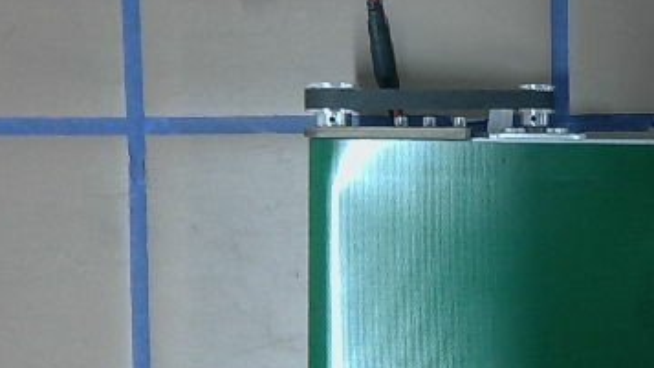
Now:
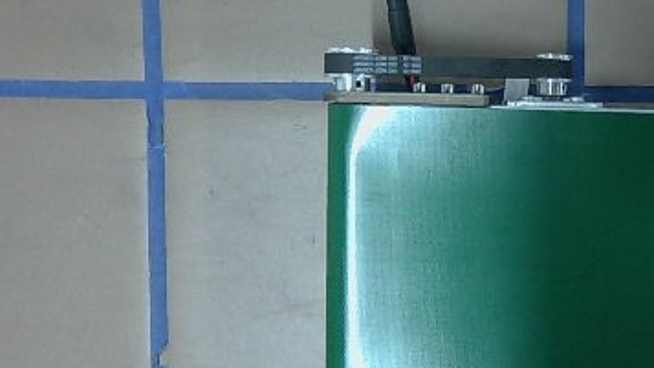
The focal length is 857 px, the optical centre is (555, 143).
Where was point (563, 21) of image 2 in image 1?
[546, 50]
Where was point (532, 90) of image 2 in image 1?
[515, 121]
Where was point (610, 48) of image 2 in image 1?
[595, 77]
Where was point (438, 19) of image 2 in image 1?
[421, 51]
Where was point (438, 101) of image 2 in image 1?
[420, 135]
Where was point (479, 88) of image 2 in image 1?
[461, 121]
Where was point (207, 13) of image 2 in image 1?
[189, 47]
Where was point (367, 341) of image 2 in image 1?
out of view
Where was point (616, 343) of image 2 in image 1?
out of view
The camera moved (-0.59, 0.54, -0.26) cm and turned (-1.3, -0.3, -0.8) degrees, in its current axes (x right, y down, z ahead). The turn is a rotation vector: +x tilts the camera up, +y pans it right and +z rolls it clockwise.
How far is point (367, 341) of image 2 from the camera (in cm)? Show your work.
Match in image 1: out of view, so can't triangulate
Depth by eye ≈ 40.8 cm
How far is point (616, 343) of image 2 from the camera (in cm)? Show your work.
Match in image 1: out of view, so can't triangulate
Depth by eye ≈ 41.3 cm
